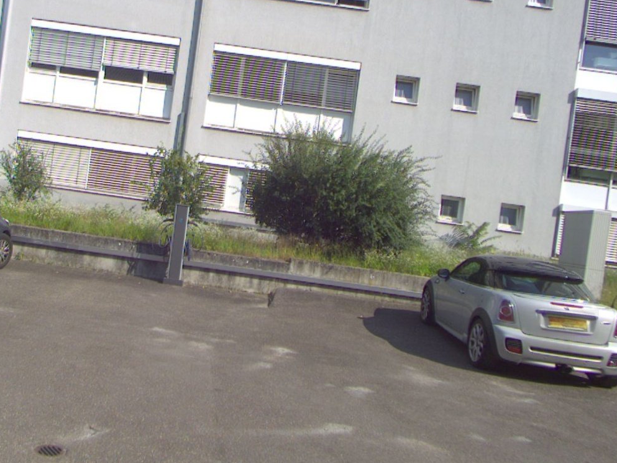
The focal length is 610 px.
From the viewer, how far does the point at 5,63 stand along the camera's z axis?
16.1 meters

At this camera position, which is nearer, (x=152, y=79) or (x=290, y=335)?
(x=290, y=335)

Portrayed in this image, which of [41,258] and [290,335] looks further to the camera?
[41,258]

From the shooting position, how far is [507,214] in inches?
742

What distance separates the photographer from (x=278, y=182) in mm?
13352

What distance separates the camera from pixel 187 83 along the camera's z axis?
16.9 m

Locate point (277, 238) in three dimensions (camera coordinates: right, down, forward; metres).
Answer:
(-0.81, 0.19, 15.51)

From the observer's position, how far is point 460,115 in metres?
18.2

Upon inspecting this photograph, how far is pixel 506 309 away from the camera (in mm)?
8018

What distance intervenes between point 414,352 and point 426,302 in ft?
7.67

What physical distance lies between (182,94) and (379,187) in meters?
7.29

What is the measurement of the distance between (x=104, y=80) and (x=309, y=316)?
410 inches

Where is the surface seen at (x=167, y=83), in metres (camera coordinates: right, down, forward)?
(-4.78, -4.84, 20.29)

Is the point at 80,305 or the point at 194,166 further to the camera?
the point at 194,166

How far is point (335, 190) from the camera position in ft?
41.7

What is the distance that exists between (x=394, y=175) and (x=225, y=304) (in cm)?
505

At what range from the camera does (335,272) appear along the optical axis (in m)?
12.2

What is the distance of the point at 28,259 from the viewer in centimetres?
1124

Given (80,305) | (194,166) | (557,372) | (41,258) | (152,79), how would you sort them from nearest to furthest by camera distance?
(80,305) → (557,372) → (41,258) → (194,166) → (152,79)

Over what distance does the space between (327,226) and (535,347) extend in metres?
6.17

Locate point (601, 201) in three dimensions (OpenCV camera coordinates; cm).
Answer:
(807, -83, 1900)

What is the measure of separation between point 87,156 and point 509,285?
12.4 meters

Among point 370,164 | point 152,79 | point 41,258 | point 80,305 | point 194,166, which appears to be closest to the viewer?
point 80,305
